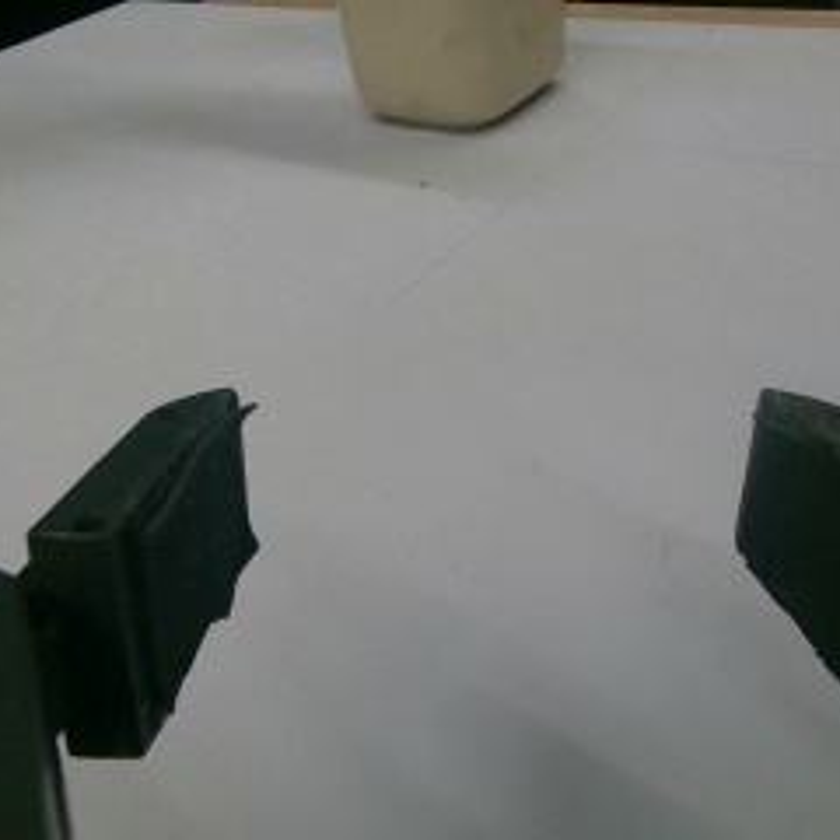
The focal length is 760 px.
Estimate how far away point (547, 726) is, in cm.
13.4
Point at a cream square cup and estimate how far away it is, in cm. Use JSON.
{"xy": [453, 57], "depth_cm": 30.6}
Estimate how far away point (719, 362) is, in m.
0.198
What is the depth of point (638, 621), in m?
0.146
